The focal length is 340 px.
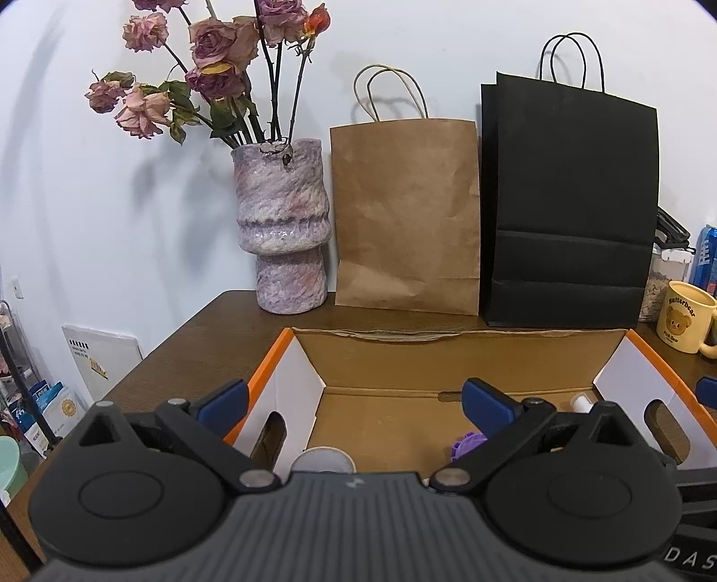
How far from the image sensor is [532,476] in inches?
2.16

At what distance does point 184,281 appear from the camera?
0.634 metres

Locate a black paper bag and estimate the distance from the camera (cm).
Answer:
(574, 202), 34.4 cm

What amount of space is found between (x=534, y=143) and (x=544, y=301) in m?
0.207

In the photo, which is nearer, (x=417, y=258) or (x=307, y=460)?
(x=307, y=460)

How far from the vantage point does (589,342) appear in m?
0.258

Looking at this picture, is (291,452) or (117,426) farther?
(291,452)

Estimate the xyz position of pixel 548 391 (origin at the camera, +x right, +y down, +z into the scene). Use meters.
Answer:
(0.191, 0.093, 0.283)

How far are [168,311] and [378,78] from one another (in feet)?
2.095

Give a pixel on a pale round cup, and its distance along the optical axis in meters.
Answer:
(323, 461), 0.210 meters

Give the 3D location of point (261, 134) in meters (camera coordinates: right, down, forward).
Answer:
(-0.123, -0.214, 0.384)

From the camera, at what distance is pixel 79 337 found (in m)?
0.795

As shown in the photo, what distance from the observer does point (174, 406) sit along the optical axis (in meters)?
0.087

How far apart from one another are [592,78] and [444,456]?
1.919ft

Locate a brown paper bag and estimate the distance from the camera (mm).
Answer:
(406, 215), 440 mm

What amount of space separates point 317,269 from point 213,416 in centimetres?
39.0

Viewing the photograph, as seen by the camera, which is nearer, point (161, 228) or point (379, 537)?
point (379, 537)

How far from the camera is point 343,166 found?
1.492 feet

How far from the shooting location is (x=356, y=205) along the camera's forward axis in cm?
46.4

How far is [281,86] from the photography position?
450mm
